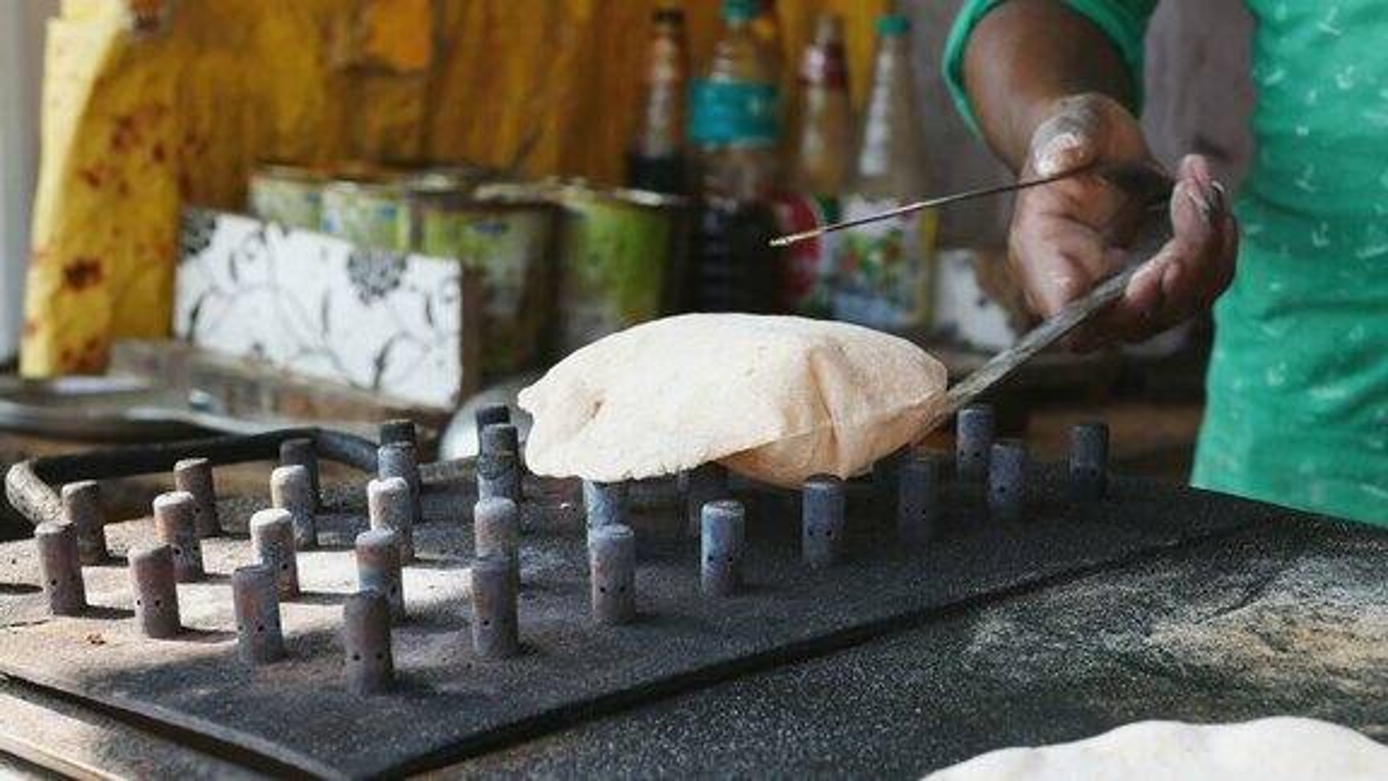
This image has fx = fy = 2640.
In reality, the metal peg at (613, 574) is 15 millimetres wide.
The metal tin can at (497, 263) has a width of 84 millimetres.
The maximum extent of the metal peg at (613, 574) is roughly 32 millimetres.
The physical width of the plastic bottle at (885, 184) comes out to 71 millimetres.
